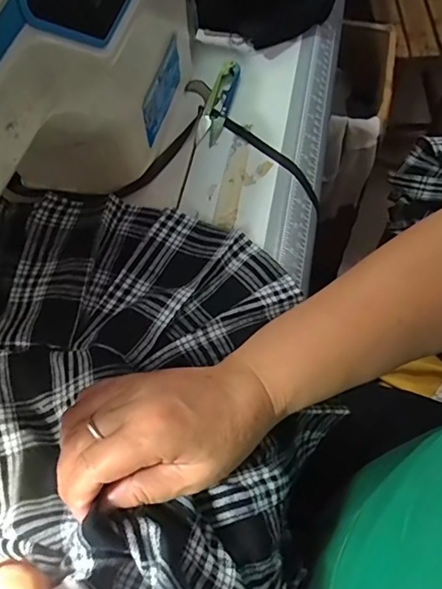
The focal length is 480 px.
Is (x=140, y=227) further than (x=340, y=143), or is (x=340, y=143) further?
(x=340, y=143)

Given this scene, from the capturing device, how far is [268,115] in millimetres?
448

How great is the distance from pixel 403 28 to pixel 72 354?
1.011 m

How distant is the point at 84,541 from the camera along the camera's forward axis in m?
0.245

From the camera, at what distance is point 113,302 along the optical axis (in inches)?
14.49

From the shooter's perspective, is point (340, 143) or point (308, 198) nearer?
point (308, 198)

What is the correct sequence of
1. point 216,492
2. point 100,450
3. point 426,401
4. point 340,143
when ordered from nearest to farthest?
point 100,450 → point 216,492 → point 426,401 → point 340,143

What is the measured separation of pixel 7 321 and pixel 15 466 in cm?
10.7

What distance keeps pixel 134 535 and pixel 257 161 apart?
31.1cm

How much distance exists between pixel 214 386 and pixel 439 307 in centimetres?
15.7

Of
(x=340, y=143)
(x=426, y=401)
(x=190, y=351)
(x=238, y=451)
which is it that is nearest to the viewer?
(x=238, y=451)

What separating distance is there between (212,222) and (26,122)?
0.622 feet

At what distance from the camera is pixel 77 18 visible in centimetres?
25.6

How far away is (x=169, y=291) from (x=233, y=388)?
101 millimetres

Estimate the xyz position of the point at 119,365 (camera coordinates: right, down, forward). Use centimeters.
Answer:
(-7.0, 4.9, 33.4)

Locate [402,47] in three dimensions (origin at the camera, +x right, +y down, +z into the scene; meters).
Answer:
(0.359, -0.487, 0.950)

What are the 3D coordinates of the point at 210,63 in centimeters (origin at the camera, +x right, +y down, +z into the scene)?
(-1.1, -23.4, 48.8)

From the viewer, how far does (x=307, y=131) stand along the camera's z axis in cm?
45.0

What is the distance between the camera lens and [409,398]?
0.485m

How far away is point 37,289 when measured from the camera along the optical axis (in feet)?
1.222

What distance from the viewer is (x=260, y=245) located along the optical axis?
38.7cm

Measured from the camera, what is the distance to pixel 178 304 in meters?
0.353
